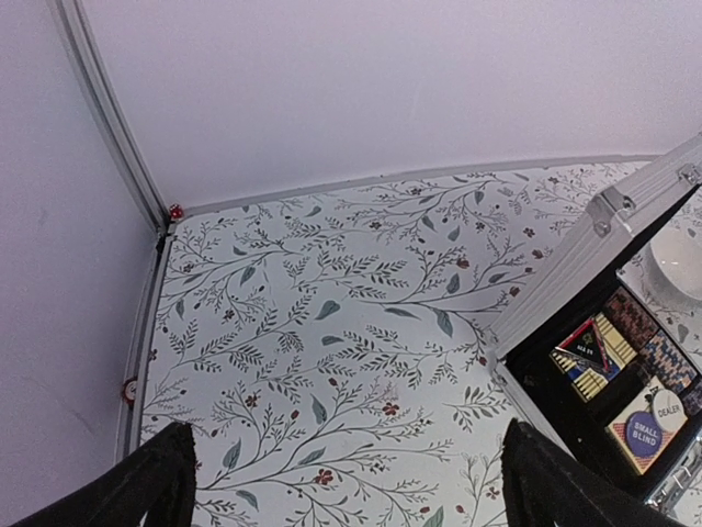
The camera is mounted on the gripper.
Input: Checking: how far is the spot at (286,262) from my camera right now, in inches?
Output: ~18.4 in
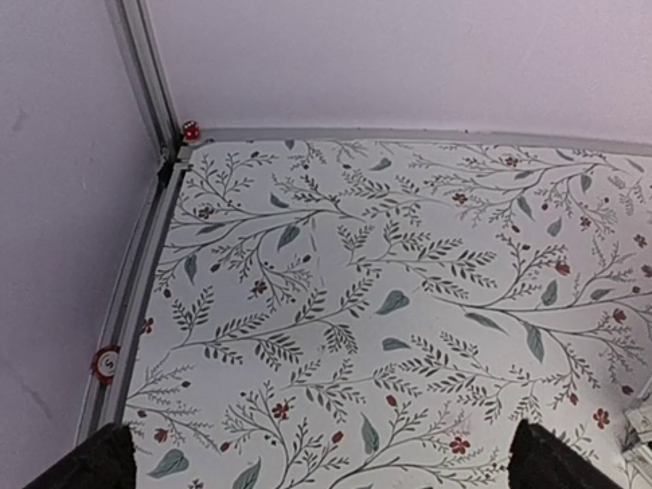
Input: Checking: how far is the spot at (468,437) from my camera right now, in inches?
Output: ~12.5 in
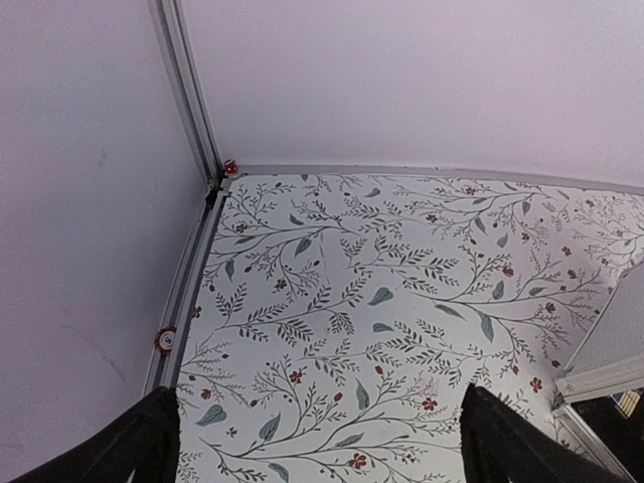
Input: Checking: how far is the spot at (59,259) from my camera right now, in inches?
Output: ~9.5 in
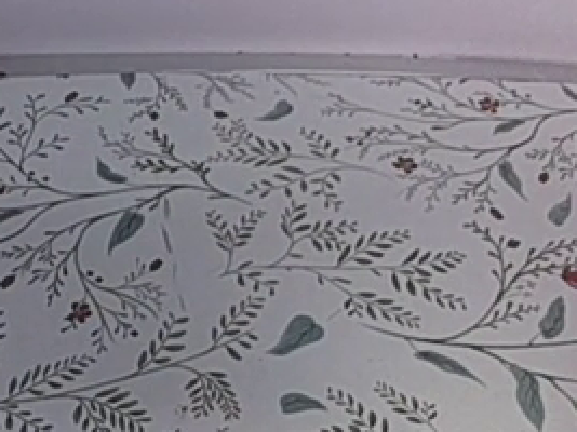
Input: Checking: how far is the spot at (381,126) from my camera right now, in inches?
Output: ~19.2 in
